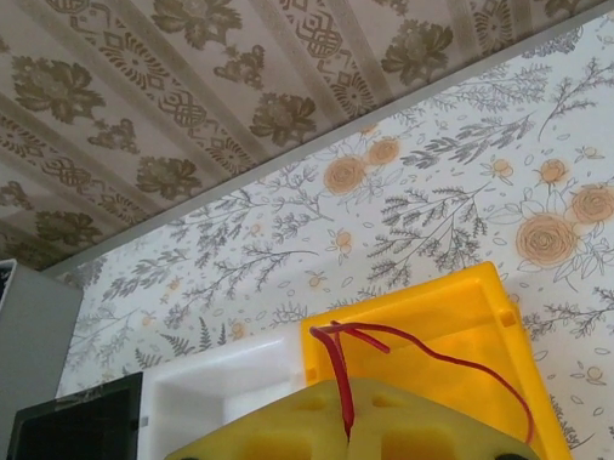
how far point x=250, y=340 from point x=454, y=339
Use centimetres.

About 13.6 centimetres.

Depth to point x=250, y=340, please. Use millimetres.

About 303 millimetres from the camera.

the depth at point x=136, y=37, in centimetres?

Point x=136, y=37 sits about 37.6 centimetres away.

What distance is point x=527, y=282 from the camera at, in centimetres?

31.4 centimetres.

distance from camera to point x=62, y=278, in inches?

The camera is 21.7 inches from point x=62, y=278.

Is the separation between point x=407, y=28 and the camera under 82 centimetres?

Yes

